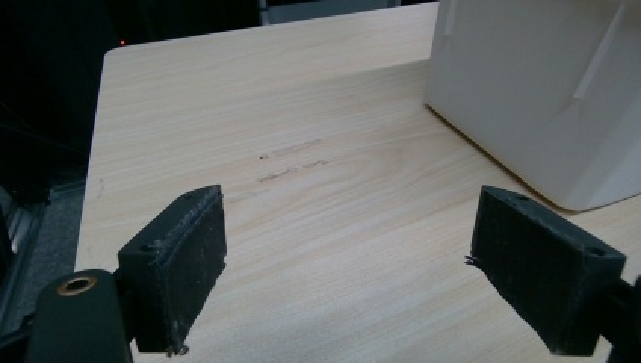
**please estimate depth for pixel <337, 88>
Tell me briefly.**
Pixel <337, 88> sits about 334 mm away.

**please estimate depth for pixel <582, 150>
Tell me briefly.**
Pixel <582, 150> sits about 183 mm away.

**please estimate depth for pixel <286, 102>
Tell me briefly.**
Pixel <286, 102> sits about 316 mm away.

**please estimate depth for pixel <3, 188>
Tell me briefly.**
Pixel <3, 188> sits about 1045 mm away.

**please estimate depth for pixel <144, 100>
Tell me briefly.**
Pixel <144, 100> sits about 324 mm away.

**please estimate depth for pixel <569, 280>
Tell me briefly.**
Pixel <569, 280> sits about 70 mm away.

